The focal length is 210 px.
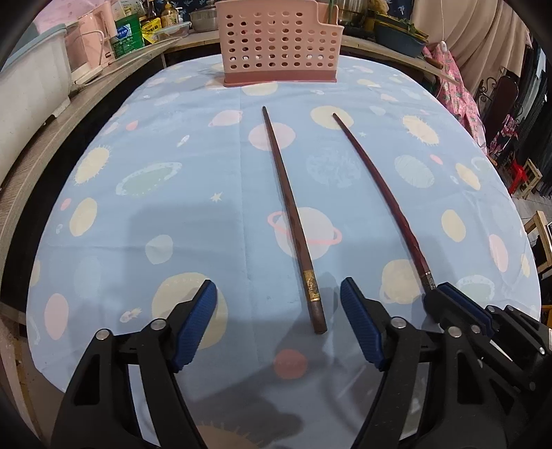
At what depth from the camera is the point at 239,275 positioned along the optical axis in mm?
131

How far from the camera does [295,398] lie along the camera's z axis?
0.091 m

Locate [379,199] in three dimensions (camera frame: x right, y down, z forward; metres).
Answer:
(0.087, -0.021, 0.163)

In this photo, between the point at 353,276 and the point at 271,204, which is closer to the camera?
the point at 353,276

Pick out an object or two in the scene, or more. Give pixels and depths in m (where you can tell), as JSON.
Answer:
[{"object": "white tub", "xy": [27, 79]}, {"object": "basket", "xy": [279, 41], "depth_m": 0.217}, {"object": "red chopstick", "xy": [394, 208], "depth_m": 0.158}, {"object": "blue planet-print tablecloth", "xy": [172, 207], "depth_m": 0.158}, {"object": "brown chopstick", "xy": [293, 221], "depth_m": 0.150}, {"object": "wooden counter", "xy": [86, 103]}]

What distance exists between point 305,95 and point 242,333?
0.281m

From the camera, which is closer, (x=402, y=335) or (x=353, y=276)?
(x=402, y=335)

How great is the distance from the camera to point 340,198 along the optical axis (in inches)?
6.39

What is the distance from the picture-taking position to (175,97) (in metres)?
0.263

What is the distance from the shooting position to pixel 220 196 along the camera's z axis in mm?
163

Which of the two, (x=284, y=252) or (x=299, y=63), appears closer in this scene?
(x=284, y=252)

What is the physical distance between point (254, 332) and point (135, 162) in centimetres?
20.7

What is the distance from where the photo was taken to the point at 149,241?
14.2 centimetres

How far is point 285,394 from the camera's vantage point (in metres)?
0.093

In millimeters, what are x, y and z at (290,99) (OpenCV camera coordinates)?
(18, -160, 241)

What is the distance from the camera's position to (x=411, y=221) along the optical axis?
5.98 inches

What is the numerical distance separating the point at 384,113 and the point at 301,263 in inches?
9.73

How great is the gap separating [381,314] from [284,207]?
0.103m
